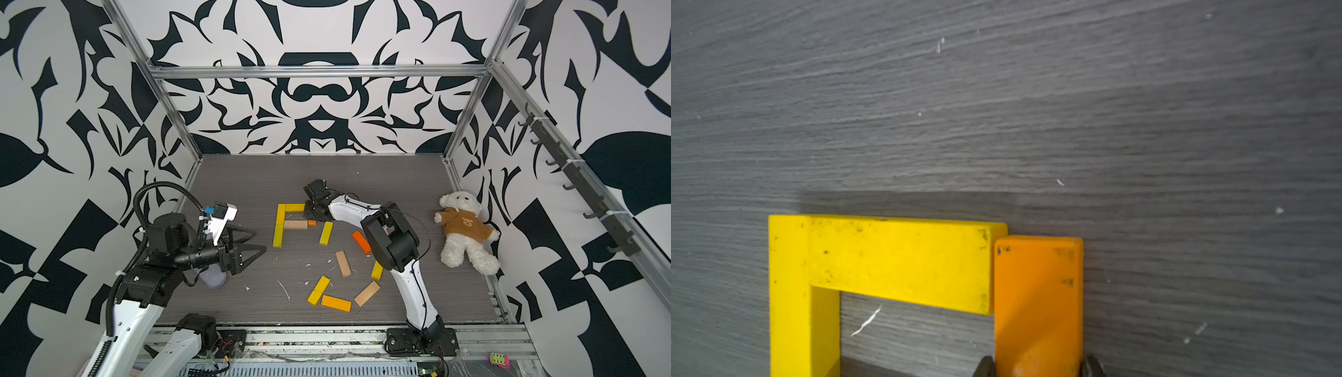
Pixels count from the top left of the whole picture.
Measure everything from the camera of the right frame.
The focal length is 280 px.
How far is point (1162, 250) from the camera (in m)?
0.09
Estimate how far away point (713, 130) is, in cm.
17.6
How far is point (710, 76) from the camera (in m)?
0.18
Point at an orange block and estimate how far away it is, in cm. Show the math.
Location: (1037, 304)
Edges: (995, 346), (1082, 346)
Apparent size = 1082 - 995 = 87 px
Real size ≈ 2.7 cm
Depth = focal length × real size / apparent size = 280 × 2.7 / 87 = 8.7 cm
